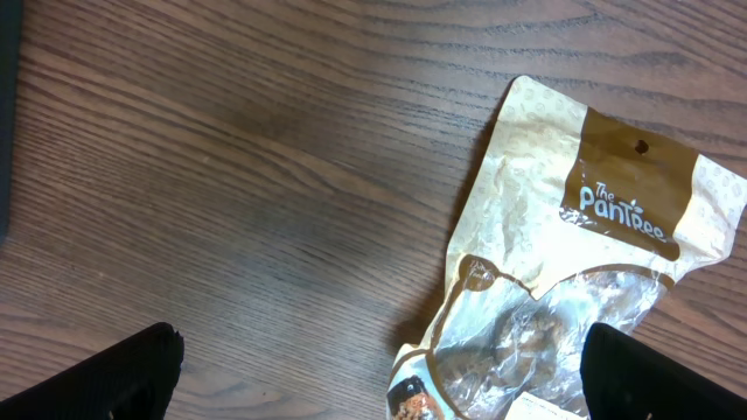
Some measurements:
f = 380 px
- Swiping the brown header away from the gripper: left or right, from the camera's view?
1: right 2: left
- 1
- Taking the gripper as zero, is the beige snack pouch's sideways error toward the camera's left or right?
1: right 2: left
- 1
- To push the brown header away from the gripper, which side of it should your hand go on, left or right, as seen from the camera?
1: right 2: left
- 2
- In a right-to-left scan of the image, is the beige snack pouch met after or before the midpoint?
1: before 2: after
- 1
